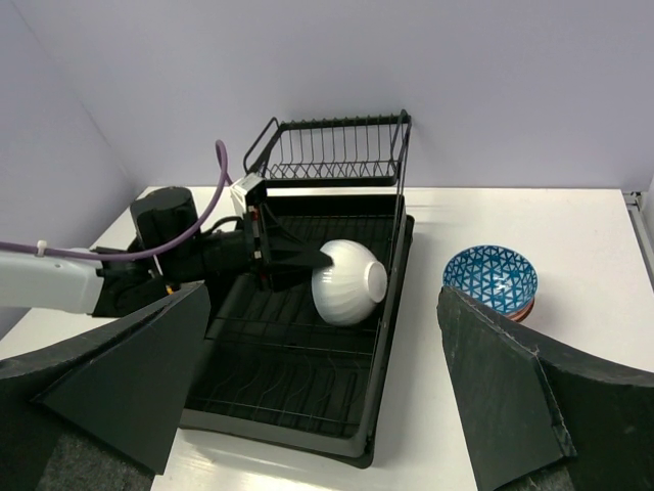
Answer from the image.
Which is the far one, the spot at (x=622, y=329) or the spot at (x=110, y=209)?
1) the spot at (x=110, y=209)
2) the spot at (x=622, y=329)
1
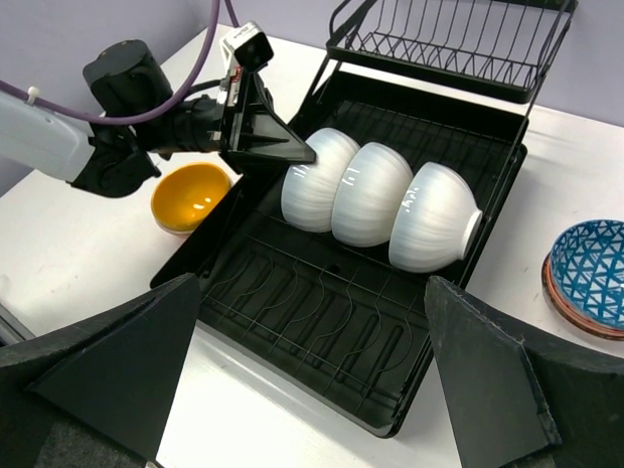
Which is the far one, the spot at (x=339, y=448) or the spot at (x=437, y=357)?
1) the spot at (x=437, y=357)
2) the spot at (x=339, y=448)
2
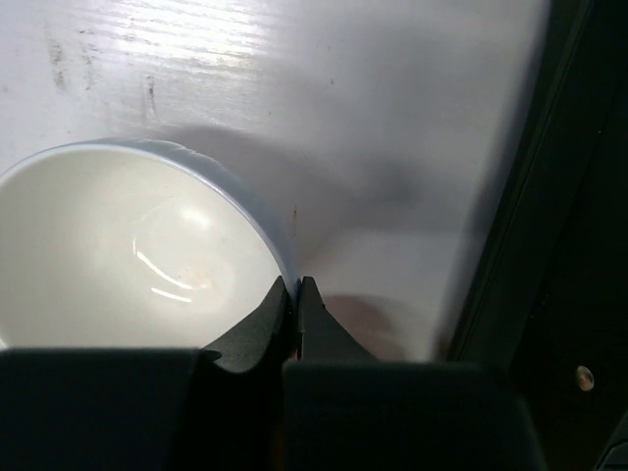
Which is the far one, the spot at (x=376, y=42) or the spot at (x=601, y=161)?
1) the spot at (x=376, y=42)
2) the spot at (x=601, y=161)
1
